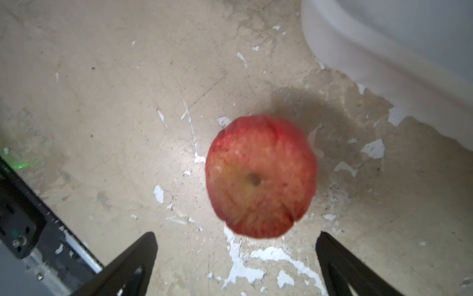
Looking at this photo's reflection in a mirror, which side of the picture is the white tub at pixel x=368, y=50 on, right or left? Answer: left
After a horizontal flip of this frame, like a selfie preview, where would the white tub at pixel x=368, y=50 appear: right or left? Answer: left
